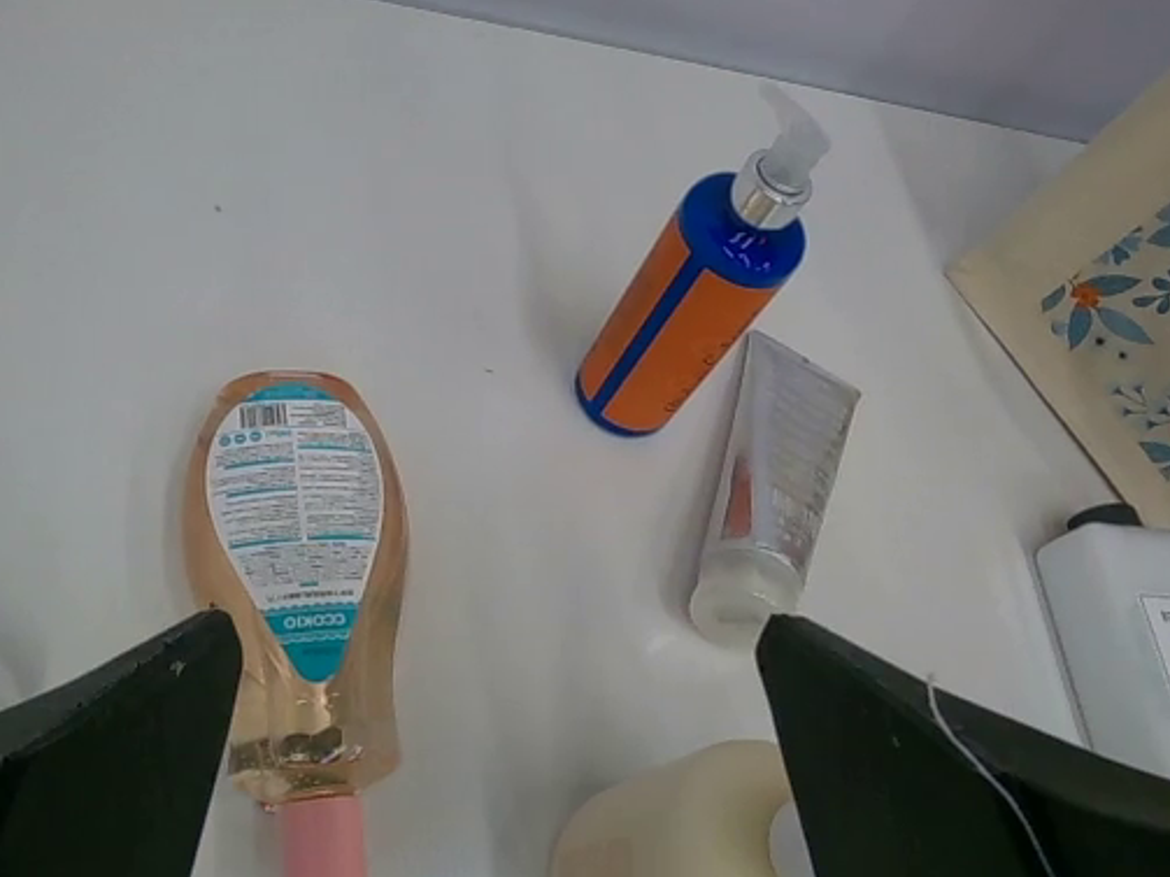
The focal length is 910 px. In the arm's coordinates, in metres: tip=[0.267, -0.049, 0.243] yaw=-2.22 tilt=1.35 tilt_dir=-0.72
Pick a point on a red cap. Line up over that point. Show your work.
Red cap: at (322, 836)
Where the gripper would land: (343, 819)
Offset right in the picture ~ -0.007 m
Offset up in the picture ~ -0.006 m
Picture right, in the arm's axes = (cos(yaw), sin(yaw)) = (cos(-2.22), sin(-2.22)) = (-0.605, -0.797)
Picture up, in the arm's axes = (-sin(yaw), cos(yaw)) = (0.797, -0.605)
Move = offset right * picture right + offset up * picture up = -0.007 * (-0.605, -0.797) + (-0.006) * (0.797, -0.605) = (-0.001, 0.009) m
Target = tip + move = (0.267, -0.049) + (-0.001, 0.009) = (0.266, -0.040) m
Distance to move = sqrt((-0.001)**2 + 0.009**2) = 0.009 m
Lined up before moving (within 0.02 m)? 0.009 < 0.02, so yes
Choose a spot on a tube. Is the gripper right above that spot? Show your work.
Tube: at (794, 412)
Where the gripper would land: (343, 819)
Offset right in the picture ~ 0.224 m
Offset up in the picture ~ 0.225 m
Picture right, in the arm's axes = (cos(yaw), sin(yaw)) = (cos(-2.22), sin(-2.22)) = (-0.605, -0.797)
Picture up, in the arm's axes = (-sin(yaw), cos(yaw)) = (0.797, -0.605)
Move = offset right * picture right + offset up * picture up = 0.224 * (-0.605, -0.797) + 0.225 * (0.797, -0.605) = (0.044, -0.315) m
Target = tip + move = (0.267, -0.049) + (0.044, -0.315) = (0.311, -0.364) m
Distance to move = sqrt(0.044**2 + (-0.315)**2) = 0.318 m
Lined up (within 0.02 m)? 0.318 >= 0.02, so no
